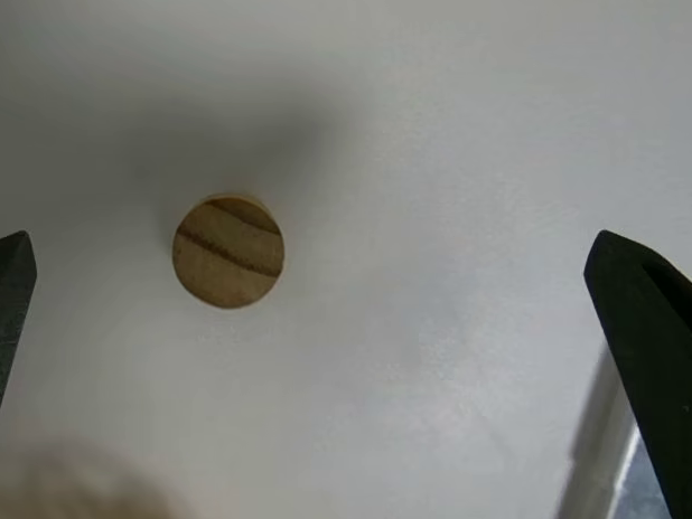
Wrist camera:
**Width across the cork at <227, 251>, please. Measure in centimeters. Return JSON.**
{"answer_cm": 3.2}

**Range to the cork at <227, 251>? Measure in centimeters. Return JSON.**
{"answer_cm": 20.7}

